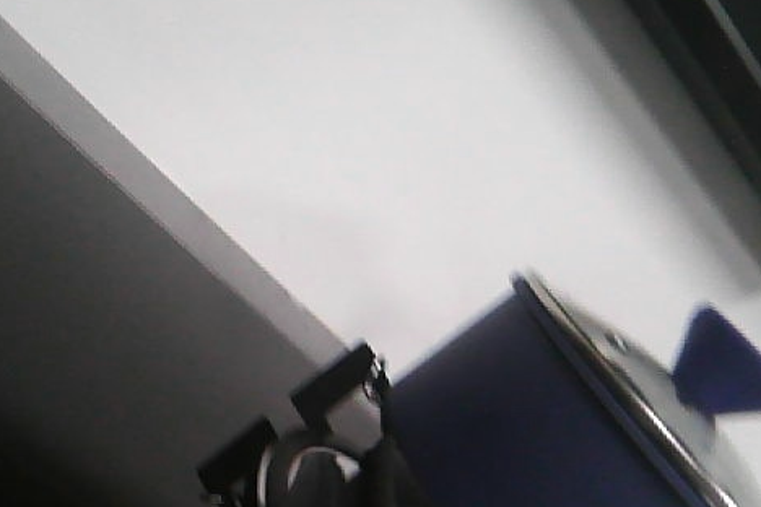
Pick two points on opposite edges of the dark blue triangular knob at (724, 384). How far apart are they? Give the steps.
Physical span ≈ 3.3 cm
Opposite edges: (698, 411), (758, 351)
Span in the image = sqrt((758 - 698)^2 + (411 - 351)^2) = 85 px
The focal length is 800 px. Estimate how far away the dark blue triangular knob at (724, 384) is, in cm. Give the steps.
Depth = focal length * physical span / span in the image = 800 * 3.3 / 85 = 31.1 cm
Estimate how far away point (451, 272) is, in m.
0.61
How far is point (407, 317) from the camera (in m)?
0.62
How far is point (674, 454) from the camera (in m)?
0.27
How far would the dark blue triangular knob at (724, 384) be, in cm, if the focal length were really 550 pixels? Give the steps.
Depth = focal length * physical span / span in the image = 550 * 3.3 / 85 = 21.4 cm
